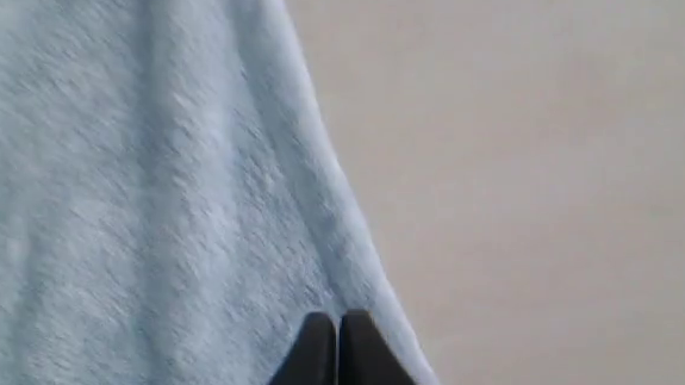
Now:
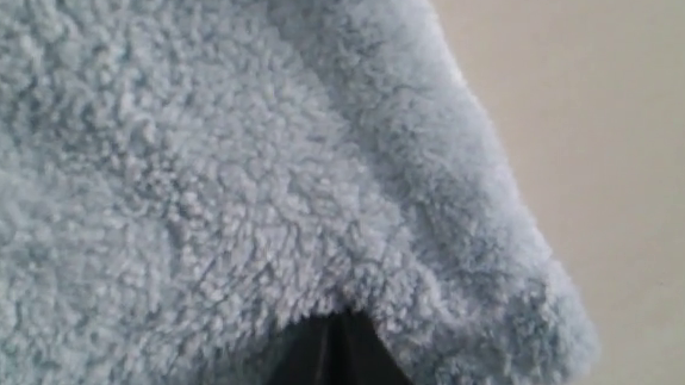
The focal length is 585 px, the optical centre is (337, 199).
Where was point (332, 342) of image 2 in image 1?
on the gripper
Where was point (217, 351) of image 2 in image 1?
out of view
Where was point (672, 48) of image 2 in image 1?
out of view
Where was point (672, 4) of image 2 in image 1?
out of view
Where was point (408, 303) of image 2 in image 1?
out of view
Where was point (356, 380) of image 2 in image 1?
on the gripper
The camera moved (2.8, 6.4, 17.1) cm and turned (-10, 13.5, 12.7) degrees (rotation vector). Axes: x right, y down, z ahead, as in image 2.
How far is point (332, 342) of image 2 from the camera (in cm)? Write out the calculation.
In image 1: it moves with the camera, so can't triangulate
Estimated depth ~ 10.3 cm
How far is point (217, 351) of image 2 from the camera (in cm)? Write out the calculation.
In image 1: out of view, so can't triangulate
Estimated depth ~ 10.9 cm
